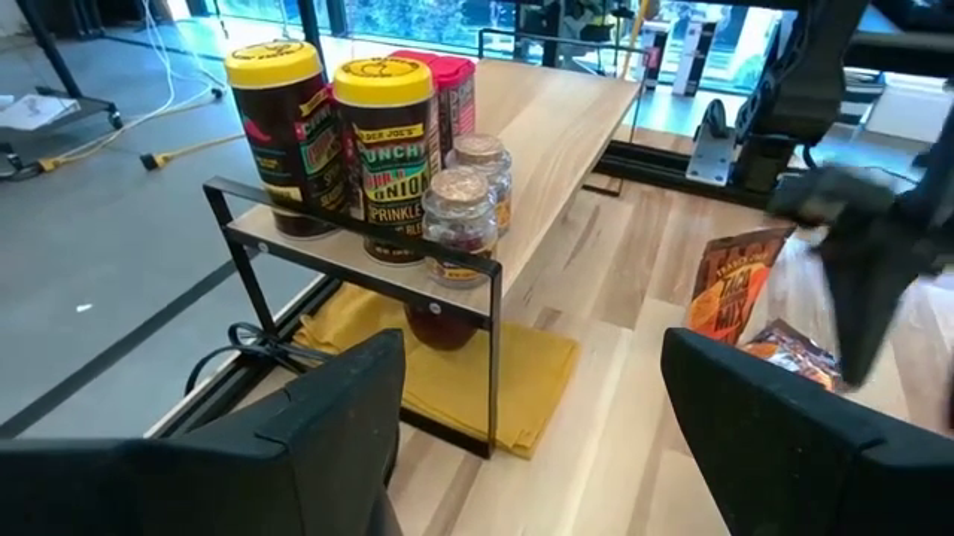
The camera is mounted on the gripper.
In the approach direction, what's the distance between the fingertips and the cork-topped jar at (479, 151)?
Around 19.3cm.
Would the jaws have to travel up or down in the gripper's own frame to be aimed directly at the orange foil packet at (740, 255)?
Down.
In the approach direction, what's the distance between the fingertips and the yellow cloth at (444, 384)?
Around 24.3cm.
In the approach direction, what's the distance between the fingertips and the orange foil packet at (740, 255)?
Around 25.0cm.
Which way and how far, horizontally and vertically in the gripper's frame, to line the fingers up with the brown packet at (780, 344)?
25.4cm right, 14.9cm down.
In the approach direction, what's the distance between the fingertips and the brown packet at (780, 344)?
Around 28.2cm.
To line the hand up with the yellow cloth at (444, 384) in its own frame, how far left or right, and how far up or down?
4.1cm left, 16.5cm down.
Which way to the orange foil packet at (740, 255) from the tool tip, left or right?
Right.
